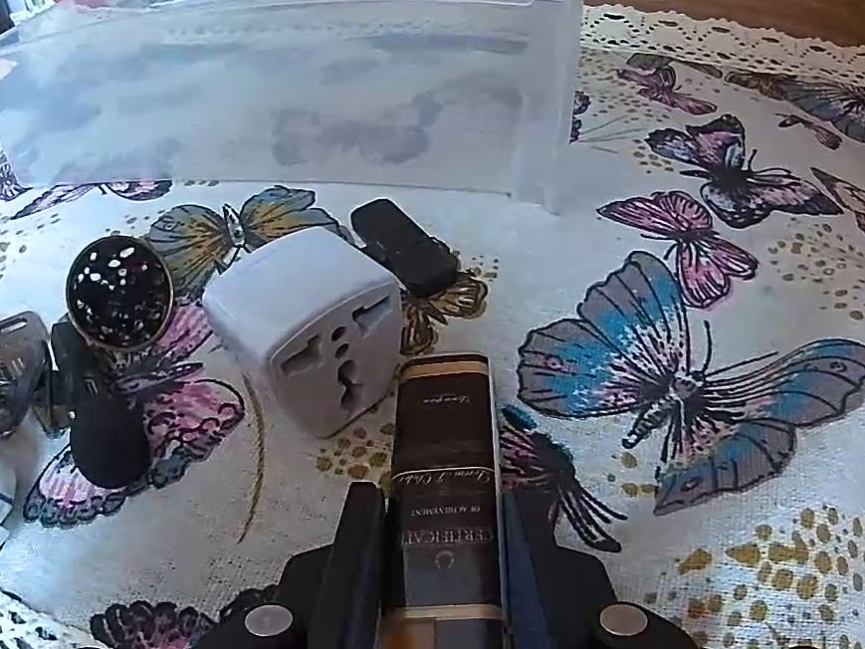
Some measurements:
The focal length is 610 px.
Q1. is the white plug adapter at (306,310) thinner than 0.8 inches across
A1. No

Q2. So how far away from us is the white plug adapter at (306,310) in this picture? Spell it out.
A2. Five inches

